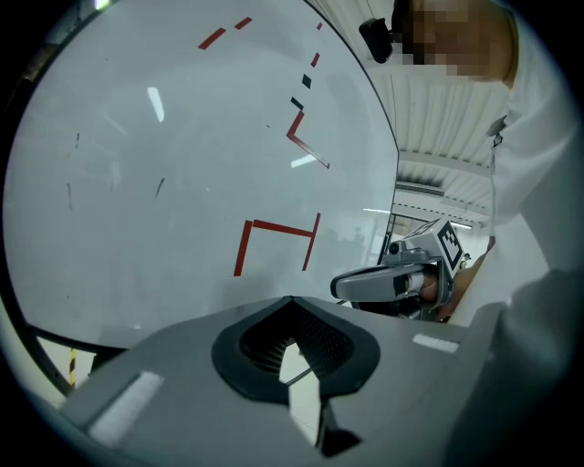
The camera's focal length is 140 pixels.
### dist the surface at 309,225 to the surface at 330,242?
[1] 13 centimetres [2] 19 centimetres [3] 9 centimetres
3

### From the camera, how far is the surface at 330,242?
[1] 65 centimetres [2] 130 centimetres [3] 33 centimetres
3

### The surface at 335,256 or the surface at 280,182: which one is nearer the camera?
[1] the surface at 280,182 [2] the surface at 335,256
1

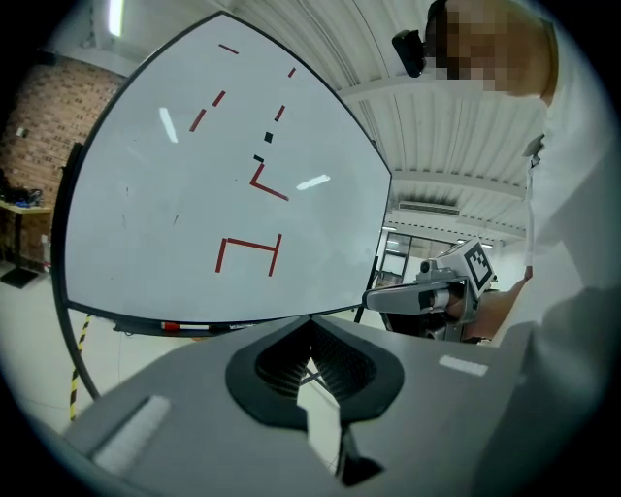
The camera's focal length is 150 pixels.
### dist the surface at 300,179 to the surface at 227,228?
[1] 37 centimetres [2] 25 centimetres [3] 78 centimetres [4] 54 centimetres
2

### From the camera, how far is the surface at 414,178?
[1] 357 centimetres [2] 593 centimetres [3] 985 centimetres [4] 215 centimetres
4

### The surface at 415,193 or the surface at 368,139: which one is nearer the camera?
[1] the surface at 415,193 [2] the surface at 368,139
2

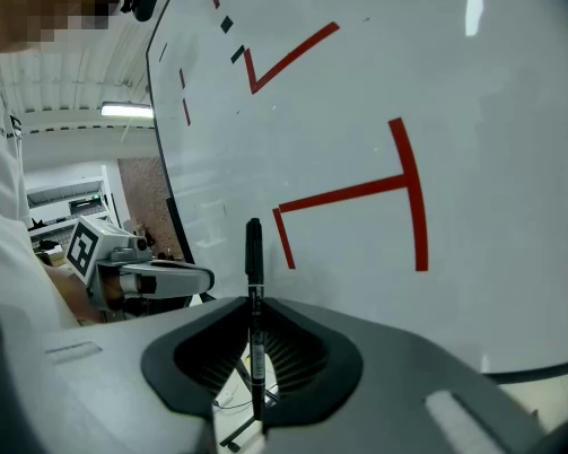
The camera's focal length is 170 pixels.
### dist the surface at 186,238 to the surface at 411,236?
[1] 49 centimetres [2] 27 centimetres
1

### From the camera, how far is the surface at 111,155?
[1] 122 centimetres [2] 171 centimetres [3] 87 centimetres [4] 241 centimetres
2

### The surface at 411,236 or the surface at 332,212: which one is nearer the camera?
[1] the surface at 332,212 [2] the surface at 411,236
2

